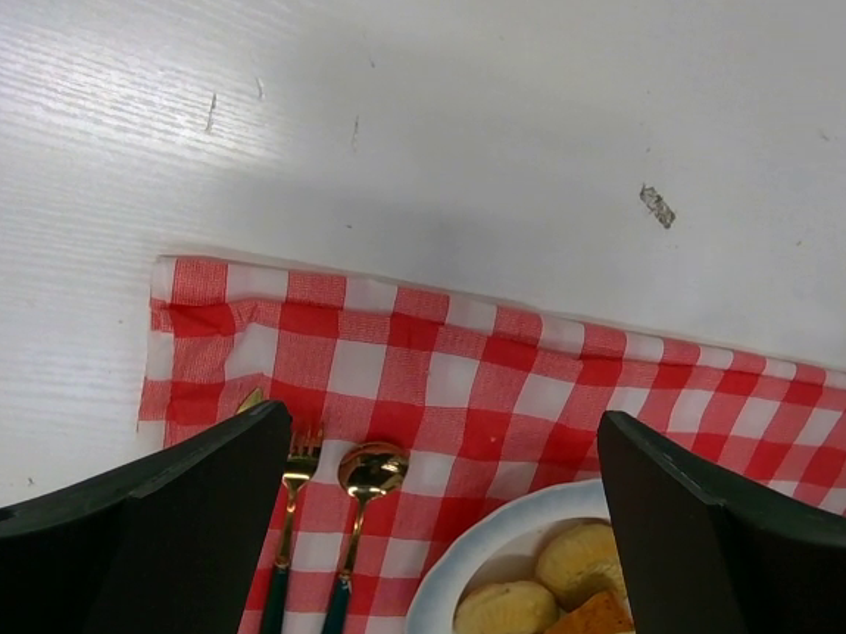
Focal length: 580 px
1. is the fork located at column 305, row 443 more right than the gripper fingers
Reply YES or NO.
NO
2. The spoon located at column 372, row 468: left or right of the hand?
left
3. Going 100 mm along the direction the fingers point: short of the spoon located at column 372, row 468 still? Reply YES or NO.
NO
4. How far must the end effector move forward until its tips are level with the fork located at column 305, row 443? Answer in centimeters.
8.1
